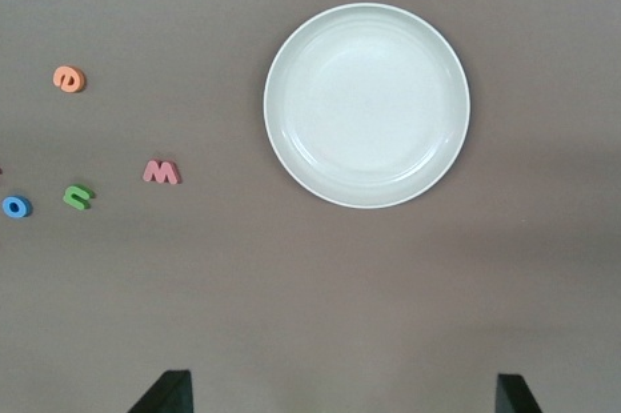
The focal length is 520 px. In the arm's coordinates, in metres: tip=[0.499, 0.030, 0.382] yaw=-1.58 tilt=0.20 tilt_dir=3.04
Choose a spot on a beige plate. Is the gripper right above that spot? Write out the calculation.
Beige plate: pixel (365, 104)
Going straight down, the gripper lands at: (374, 141)
Error right in the picture ≈ -0.008 m
Error up in the picture ≈ 0.037 m
Picture right, in the arm's axes = (cos(yaw), sin(yaw)) = (cos(-1.58), sin(-1.58)) = (-0.009, -1.000)
Picture up, in the arm's axes = (-sin(yaw), cos(yaw)) = (1.000, -0.009)
Move = error right × picture right + error up × picture up = -0.008 × (-0.009, -1.000) + 0.037 × (1.000, -0.009) = (0.037, 0.008) m
Goal = tip + move = (0.499, 0.030) + (0.037, 0.008) = (0.536, 0.038) m
Distance to move = √(0.037² + 0.008²) = 0.038 m
Lined up (within 0.02 m)? 0.038 ≥ 0.02, so no
